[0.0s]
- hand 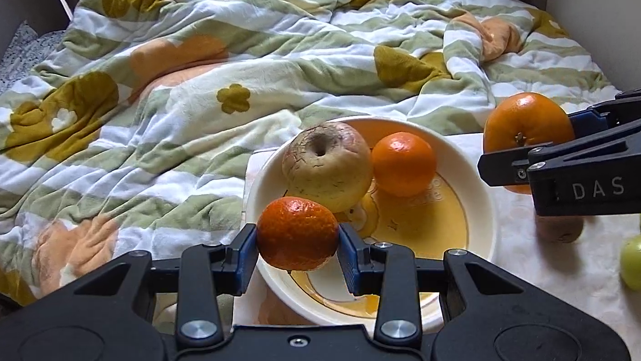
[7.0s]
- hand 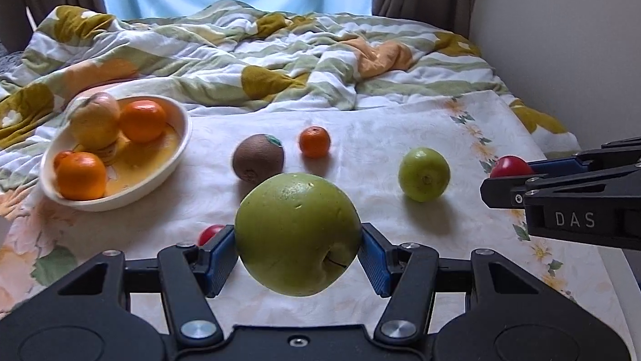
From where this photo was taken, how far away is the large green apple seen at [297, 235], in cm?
about 11.7 cm
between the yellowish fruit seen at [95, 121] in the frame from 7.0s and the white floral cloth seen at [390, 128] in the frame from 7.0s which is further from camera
the white floral cloth
